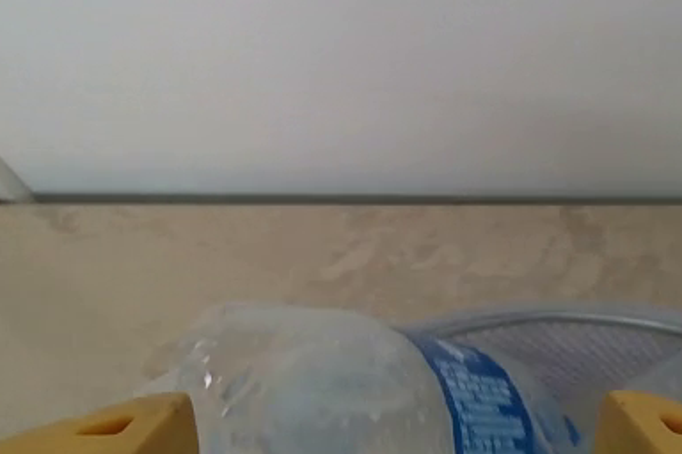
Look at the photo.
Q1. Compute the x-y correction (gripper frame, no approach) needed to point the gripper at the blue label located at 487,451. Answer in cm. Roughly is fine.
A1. The gripper should go 2 cm to the right and 5 cm down.

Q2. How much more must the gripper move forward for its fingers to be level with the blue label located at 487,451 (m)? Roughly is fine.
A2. Approximately 0.04 m.

